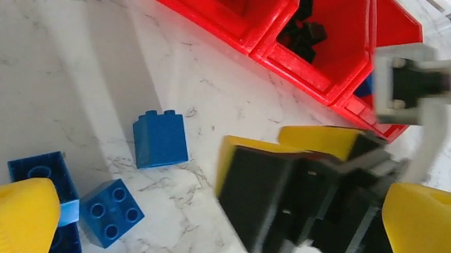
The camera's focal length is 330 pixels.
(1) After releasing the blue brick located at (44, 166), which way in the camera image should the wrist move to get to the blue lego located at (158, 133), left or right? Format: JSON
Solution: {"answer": "right"}
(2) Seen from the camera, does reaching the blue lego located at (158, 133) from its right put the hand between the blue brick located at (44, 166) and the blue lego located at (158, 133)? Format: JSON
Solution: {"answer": "no"}
